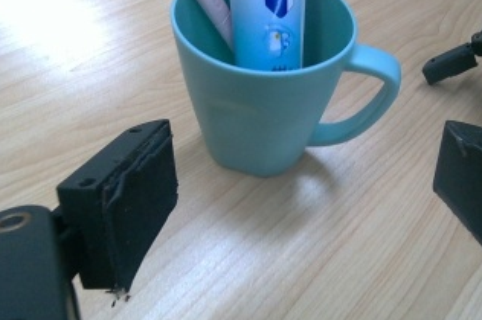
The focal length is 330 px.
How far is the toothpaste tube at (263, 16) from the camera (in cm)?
16.5
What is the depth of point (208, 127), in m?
0.18
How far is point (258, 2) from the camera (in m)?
0.16
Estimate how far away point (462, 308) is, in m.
0.19
